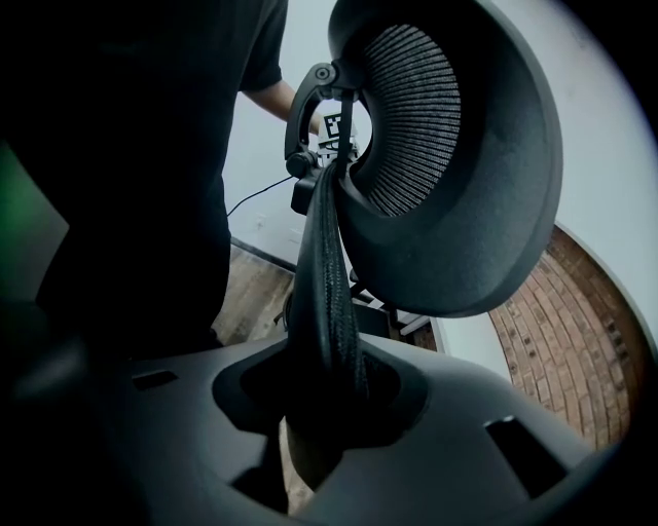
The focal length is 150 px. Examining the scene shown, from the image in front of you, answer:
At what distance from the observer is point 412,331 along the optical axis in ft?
4.158

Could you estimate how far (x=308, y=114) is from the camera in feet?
0.972

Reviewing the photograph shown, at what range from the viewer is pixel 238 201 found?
1.037 m

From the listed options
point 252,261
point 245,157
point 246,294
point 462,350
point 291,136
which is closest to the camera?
point 291,136

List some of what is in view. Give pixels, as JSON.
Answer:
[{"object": "curved mesh shell", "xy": [452, 155]}]

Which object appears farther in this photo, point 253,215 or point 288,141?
point 253,215

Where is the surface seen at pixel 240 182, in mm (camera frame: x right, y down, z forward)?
(-624, -542, 952)

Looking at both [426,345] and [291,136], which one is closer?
[291,136]

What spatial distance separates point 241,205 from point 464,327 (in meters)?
1.528

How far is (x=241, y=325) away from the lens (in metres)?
0.889

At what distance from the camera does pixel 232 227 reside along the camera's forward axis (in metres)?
1.174

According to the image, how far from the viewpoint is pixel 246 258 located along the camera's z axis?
4.091ft

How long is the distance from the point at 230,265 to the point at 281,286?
448 millimetres

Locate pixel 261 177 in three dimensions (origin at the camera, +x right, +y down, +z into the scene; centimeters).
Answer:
(-44.1, -54.1, 91.6)

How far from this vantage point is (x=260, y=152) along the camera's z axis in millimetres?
822

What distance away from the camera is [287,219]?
1.055 m

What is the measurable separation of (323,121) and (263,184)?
0.808 metres

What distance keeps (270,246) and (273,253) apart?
71 millimetres
